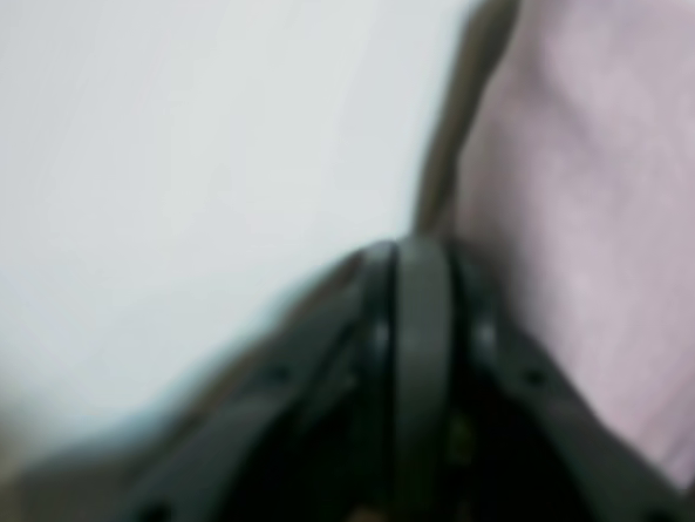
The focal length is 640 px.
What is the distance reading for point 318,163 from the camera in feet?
0.367

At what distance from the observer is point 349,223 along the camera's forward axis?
119 mm

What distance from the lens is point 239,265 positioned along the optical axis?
10.9cm

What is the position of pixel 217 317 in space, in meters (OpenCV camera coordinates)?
(-0.021, 0.010, 0.109)

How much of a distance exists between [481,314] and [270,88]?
0.048 meters

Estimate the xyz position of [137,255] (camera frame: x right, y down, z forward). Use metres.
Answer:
(-0.031, -0.001, 0.099)

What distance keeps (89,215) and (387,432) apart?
5.3 cm

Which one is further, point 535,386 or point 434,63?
point 434,63

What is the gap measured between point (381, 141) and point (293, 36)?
0.94 inches

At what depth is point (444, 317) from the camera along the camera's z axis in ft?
0.315

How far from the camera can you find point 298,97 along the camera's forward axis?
0.107 meters

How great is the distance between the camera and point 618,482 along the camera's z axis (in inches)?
2.54

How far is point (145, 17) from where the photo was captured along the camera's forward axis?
0.299 ft

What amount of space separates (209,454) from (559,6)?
0.089m

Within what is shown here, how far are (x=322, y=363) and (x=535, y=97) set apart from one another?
57 mm

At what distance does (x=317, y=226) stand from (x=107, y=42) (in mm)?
43

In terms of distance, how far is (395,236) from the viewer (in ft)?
0.412

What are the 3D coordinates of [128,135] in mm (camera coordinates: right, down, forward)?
(-30, -17, 94)

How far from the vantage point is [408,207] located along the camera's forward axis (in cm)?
12.5
